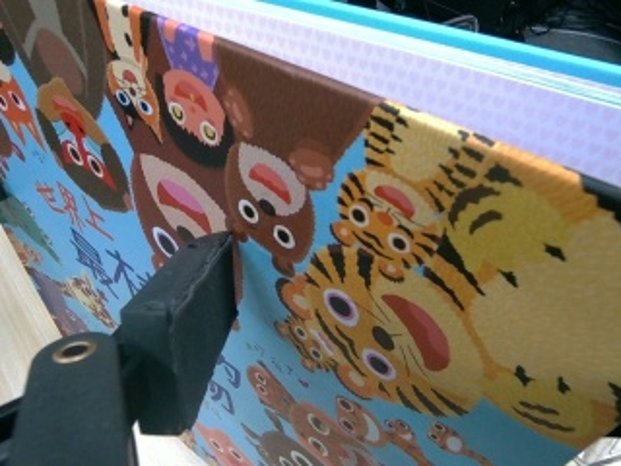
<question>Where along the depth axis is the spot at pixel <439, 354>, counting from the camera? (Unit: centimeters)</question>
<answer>7.9 cm.</answer>
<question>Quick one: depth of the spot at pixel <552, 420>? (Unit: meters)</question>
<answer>0.072 m.</answer>
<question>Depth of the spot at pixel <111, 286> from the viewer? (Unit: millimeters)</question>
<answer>193 mm.</answer>
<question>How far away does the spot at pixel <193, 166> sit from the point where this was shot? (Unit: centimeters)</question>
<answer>10.9 cm.</answer>
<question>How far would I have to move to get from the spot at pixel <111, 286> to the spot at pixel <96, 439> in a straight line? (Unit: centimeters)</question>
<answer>15.8 cm.</answer>
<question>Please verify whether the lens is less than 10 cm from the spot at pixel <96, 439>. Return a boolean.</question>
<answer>True</answer>
